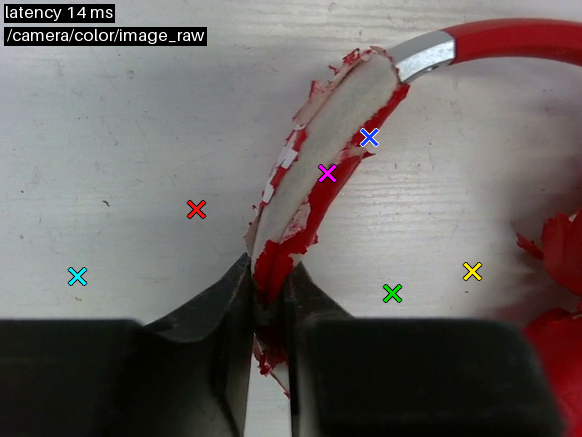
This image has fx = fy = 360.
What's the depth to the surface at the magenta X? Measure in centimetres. About 10.3 cm.
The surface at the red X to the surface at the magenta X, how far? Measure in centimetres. About 6.2 cm.
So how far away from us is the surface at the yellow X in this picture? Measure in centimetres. About 15.5 cm.
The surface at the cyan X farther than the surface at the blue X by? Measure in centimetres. About 5.3 cm.
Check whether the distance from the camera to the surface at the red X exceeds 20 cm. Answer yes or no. No.
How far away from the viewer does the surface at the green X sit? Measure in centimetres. About 15.8 cm.
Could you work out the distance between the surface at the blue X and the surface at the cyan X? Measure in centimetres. About 13.3 cm.
